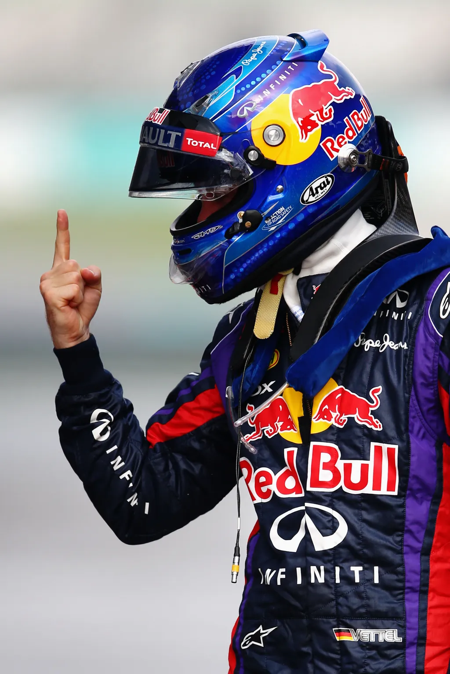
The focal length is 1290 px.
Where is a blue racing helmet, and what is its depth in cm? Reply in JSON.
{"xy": [261, 159], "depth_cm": 144.9}
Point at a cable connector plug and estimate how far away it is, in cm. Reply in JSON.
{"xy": [235, 564], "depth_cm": 145.2}
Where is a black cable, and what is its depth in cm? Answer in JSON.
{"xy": [237, 476], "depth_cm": 145.8}
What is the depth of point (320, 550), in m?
1.326
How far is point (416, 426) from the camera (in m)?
1.302
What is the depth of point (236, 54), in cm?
149.6
